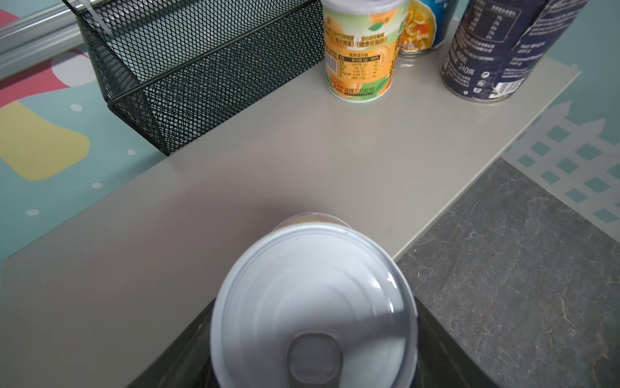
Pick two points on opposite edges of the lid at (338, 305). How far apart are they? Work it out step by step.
True span: about 7.1 cm
Edges: (214, 305), (414, 305)
Span in the image = 414 - 214 = 200 px
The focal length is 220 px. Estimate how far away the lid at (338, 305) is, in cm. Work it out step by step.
Depth = focal length * true span / span in the image = 220 * 7.1 / 200 = 7.8 cm
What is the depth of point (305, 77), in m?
0.259
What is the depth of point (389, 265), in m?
0.080
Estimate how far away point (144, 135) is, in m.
0.224
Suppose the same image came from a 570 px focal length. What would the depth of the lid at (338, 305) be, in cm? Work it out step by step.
Depth = focal length * true span / span in the image = 570 * 7.1 / 200 = 20.2 cm
